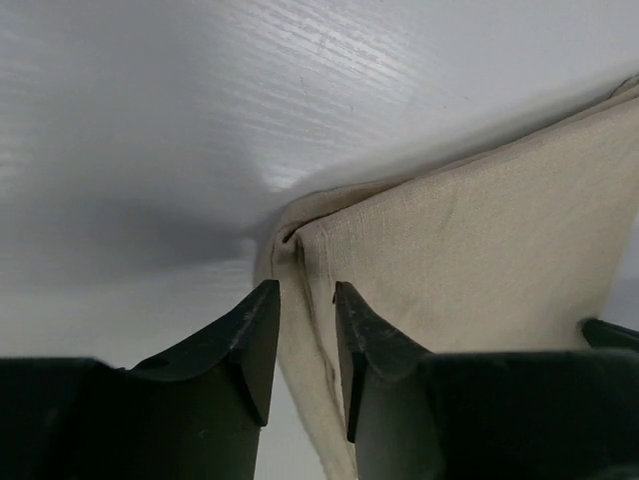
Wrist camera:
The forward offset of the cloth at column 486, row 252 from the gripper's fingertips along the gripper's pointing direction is 5.5 cm.
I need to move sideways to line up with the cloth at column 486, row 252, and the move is 10.0 cm to the right.
